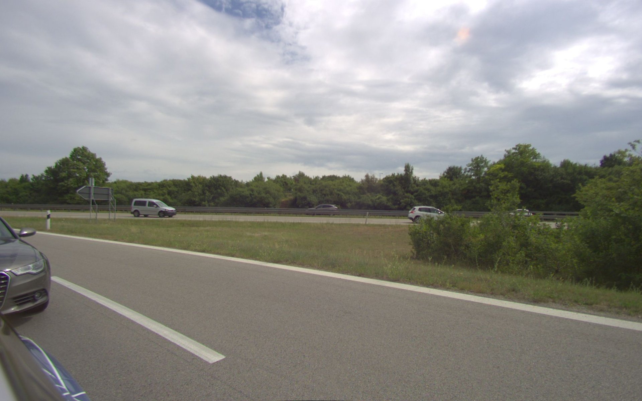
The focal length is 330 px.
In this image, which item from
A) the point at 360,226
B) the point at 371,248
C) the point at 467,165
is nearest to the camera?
the point at 371,248

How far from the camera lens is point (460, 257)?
1310 cm

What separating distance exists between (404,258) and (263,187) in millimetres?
51625

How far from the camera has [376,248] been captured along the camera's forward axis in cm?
1796

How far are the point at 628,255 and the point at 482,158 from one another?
181ft

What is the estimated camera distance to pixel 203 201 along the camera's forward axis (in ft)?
198

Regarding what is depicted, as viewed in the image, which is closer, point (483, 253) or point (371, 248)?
point (483, 253)

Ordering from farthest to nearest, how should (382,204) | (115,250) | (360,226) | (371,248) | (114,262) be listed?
(382,204)
(360,226)
(371,248)
(115,250)
(114,262)

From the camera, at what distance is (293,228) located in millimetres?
24930

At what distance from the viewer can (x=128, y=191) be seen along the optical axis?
2547 inches

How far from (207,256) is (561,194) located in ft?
201

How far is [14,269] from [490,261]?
1278cm

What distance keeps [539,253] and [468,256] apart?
8.43 feet

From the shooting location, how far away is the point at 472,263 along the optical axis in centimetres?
1240

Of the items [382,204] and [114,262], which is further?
[382,204]

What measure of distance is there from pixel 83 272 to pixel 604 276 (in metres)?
13.4

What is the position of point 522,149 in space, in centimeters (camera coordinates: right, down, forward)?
(3496, -818, 5654)

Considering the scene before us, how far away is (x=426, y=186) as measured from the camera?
58701 mm

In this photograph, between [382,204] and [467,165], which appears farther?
[467,165]

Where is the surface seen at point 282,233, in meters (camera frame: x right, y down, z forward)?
(-2.25, 2.22, 22.56)

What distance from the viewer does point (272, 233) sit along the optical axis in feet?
72.6

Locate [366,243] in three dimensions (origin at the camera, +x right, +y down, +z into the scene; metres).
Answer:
(3.01, 2.54, 19.88)

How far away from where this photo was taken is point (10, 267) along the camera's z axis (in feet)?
13.0
